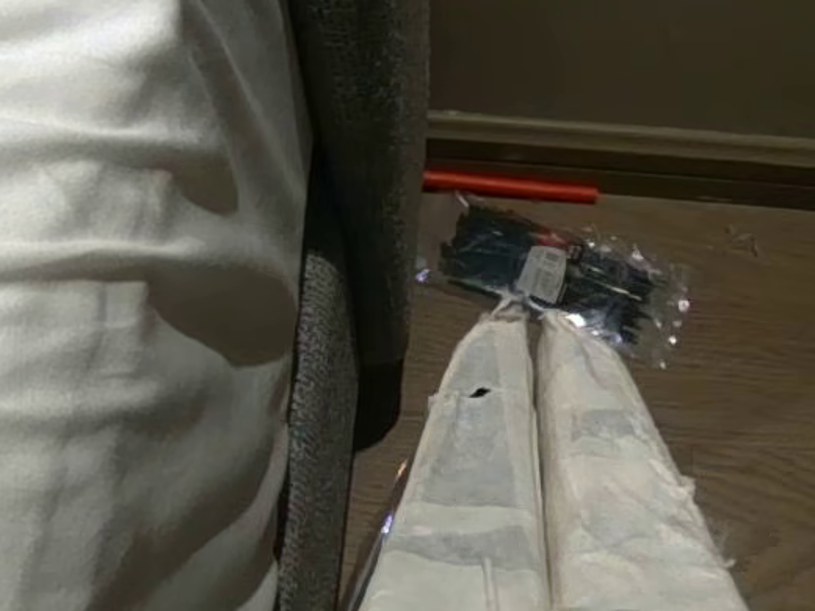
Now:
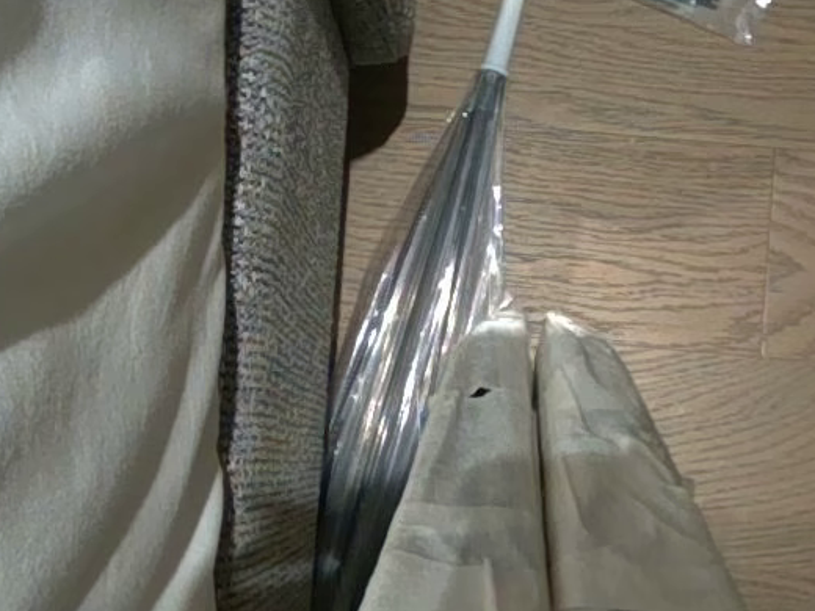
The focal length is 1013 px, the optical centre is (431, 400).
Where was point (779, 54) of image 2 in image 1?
[688, 375]
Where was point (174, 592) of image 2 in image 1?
[249, 610]
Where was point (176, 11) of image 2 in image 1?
[282, 245]
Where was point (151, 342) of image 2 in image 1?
[259, 413]
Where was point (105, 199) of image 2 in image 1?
[251, 312]
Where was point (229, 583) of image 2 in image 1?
out of view
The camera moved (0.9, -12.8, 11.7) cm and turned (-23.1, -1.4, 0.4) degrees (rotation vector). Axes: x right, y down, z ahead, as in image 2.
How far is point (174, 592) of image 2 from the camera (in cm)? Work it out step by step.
Match in image 1: (249, 610)
Lens distortion: small
Without the rotation = (249, 610) rotated by (23.1, 1.4, -0.4) degrees = (275, 197)
Parallax in y = 197 - 592 = -395 px
Pixels from centre = 197 - 400 = -203 px
Depth = (focal length × move down - pixels from centre × move ahead) / parallax = (1013 × (-12.8) - (-203) × 11.7) / (-395) = (-12966.4 - (-2375.1)) / (-395) = -10591.3 / (-395) = 26.8 cm
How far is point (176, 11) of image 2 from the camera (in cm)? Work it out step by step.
Match in image 1: (282, 245)
Lens distortion: small
Without the rotation = (282, 245) rotated by (23.1, 1.4, -0.4) degrees = (283, -225)
Parallax in y = -225 - 11 = -236 px
Pixels from centre = -225 - 400 = -625 px
Depth = (focal length × move down - pixels from centre × move ahead) / parallax = (1013 × (-12.8) - (-625) × 11.7) / (-236) = (-12966.4 - (-7312.5)) / (-236) = -5653.9 / (-236) = 24.0 cm
